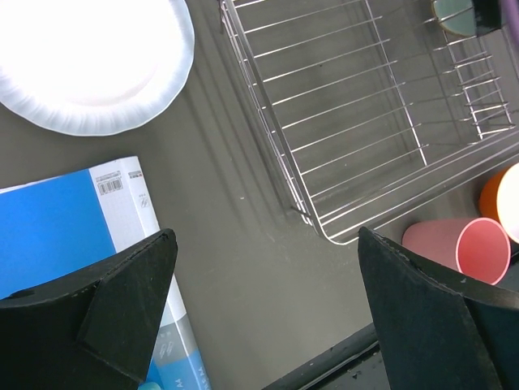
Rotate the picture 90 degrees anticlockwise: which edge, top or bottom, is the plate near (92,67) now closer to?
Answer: bottom
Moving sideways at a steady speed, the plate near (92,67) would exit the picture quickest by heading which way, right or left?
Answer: left
